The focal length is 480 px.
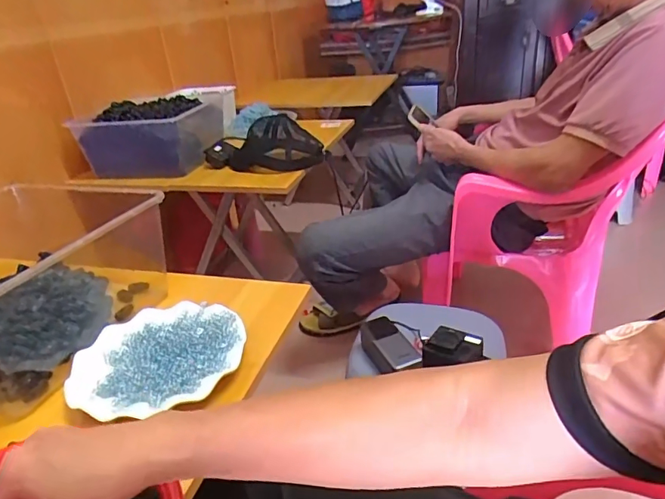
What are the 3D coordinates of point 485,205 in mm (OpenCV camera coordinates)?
(321, -93, 1007)

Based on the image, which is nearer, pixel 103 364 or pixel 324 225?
pixel 103 364

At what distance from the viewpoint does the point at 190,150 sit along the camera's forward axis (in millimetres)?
1164

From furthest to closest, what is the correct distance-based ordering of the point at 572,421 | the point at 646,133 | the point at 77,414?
1. the point at 646,133
2. the point at 77,414
3. the point at 572,421

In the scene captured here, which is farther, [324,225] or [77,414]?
[324,225]

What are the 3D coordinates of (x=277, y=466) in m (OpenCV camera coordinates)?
(-0.037, 0.147, 0.326)

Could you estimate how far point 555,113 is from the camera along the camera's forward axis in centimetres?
99.2

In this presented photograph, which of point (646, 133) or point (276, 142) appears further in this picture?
point (276, 142)

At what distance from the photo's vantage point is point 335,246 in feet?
3.44

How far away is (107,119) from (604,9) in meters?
1.09

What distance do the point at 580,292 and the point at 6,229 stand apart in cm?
132.0

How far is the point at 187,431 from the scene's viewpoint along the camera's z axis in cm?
31.6

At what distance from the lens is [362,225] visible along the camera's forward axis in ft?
3.56

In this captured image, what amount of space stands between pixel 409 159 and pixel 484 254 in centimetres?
47.0

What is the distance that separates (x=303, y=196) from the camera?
7.930 ft

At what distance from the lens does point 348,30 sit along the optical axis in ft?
8.73

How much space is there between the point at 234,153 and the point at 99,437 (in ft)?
3.32

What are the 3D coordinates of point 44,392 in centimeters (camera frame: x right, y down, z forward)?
(-31.5, 15.6, 52.4)

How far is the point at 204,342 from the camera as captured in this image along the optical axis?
53.4 centimetres

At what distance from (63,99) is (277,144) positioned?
0.56 m

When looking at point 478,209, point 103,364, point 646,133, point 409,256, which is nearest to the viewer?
point 103,364

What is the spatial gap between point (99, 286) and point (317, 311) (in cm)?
83.6

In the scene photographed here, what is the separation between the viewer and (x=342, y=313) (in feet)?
4.59
